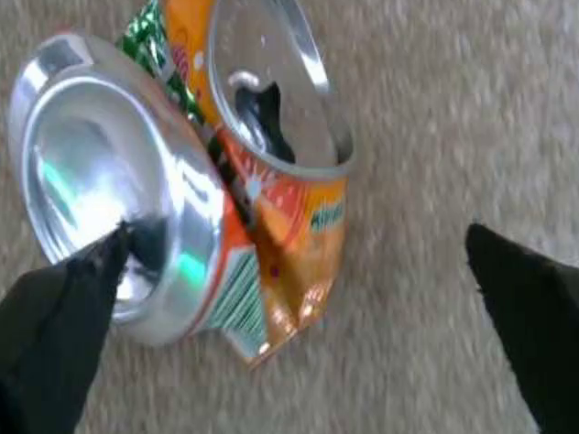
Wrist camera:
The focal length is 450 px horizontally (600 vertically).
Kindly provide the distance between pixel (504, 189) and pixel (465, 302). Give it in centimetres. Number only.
3.6
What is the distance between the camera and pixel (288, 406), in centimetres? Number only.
13.7
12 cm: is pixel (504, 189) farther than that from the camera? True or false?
true
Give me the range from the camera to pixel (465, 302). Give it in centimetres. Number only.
15.4
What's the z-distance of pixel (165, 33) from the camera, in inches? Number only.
4.7
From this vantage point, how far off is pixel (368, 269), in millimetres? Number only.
151
